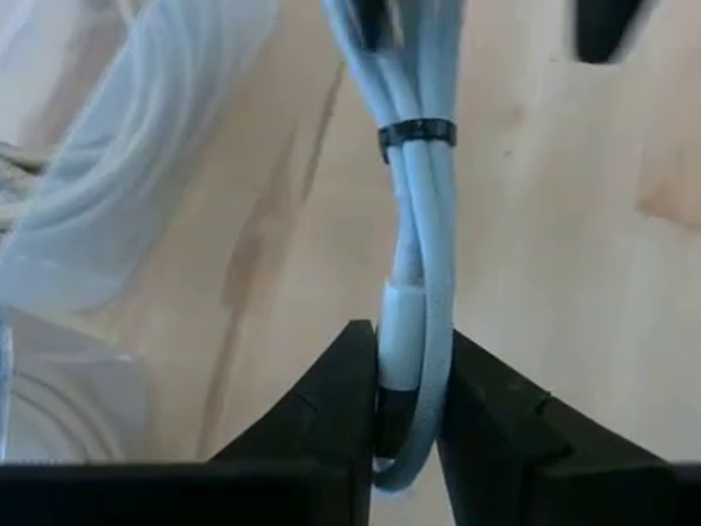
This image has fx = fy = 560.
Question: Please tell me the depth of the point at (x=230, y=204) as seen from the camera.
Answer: The camera is separated from the point at (x=230, y=204) by 24.1 centimetres.

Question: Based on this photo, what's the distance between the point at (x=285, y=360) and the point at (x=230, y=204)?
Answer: In the real scene, the point at (x=285, y=360) and the point at (x=230, y=204) are separated by 7.1 centimetres, point to point.

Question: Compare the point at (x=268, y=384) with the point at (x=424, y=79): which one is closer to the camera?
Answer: Of the point at (x=268, y=384) and the point at (x=424, y=79), the one in front from the camera's view is the point at (x=424, y=79).

